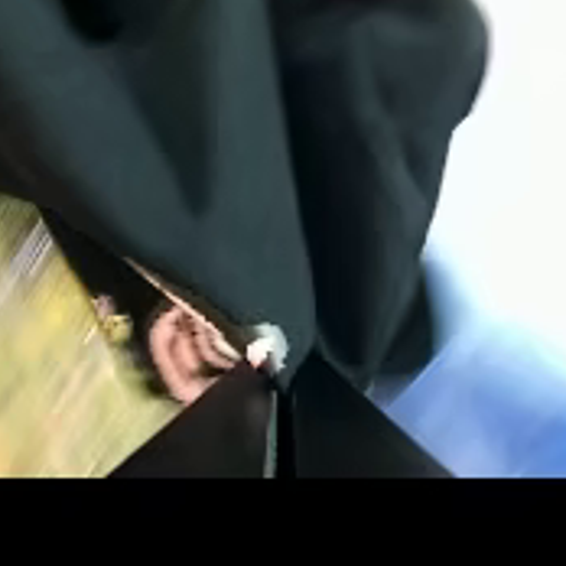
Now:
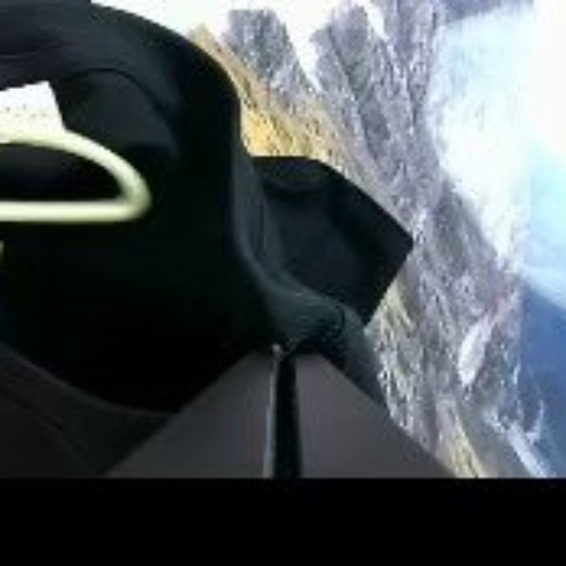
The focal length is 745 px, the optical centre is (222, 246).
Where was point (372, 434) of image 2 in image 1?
on the gripper
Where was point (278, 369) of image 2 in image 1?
on the gripper
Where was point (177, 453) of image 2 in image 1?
on the gripper
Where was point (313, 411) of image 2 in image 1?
on the gripper
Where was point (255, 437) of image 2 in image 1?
on the gripper
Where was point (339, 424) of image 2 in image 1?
on the gripper
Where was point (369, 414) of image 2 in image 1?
on the gripper
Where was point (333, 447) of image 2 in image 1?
on the gripper
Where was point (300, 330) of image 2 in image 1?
moved
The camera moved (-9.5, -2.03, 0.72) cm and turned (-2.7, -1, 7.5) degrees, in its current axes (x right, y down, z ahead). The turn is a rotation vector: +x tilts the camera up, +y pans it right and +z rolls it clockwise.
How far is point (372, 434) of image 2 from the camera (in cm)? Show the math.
In image 1: it moves with the camera, so can't triangulate
Depth ~ 11.5 cm
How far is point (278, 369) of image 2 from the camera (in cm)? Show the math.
In image 1: it moves with the camera, so can't triangulate
Depth ~ 14.5 cm
